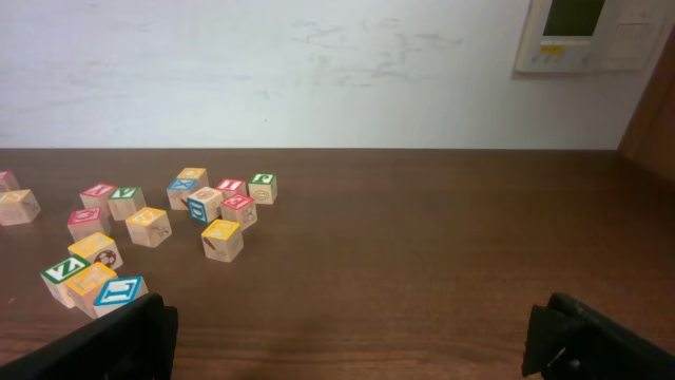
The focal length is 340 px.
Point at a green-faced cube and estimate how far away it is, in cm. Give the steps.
Location: (55, 274)
Edge pixels: (54, 297), (70, 256)
Span in pixels = sqrt((70 - 54)^2 + (297 - 256)^2) = 44 px
Real span ≈ 3.7 cm
Depth = focal length * real span / span in pixels = 340 * 3.7 / 44 = 28.6 cm
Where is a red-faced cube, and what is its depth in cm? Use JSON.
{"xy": [88, 222], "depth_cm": 36.6}
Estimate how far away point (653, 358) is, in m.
0.059
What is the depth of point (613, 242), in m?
0.400
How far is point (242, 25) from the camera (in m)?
0.524
